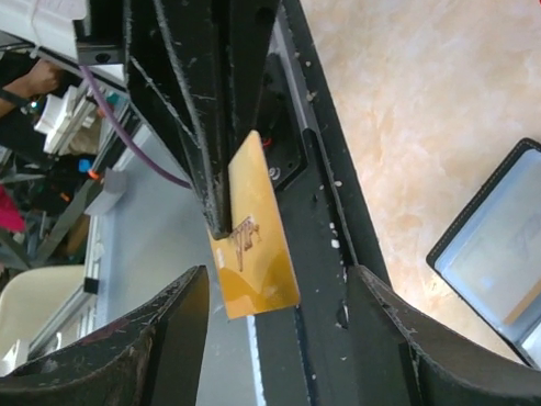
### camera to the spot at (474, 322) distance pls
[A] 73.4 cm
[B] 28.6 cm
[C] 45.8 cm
B

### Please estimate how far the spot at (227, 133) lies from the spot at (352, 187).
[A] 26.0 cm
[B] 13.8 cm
A

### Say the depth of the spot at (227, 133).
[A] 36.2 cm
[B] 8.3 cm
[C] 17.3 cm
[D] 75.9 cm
C

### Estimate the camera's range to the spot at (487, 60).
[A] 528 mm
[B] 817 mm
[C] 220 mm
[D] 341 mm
D

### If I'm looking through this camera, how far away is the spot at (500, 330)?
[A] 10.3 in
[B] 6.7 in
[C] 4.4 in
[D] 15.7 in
A

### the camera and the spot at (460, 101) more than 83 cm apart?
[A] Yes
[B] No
B

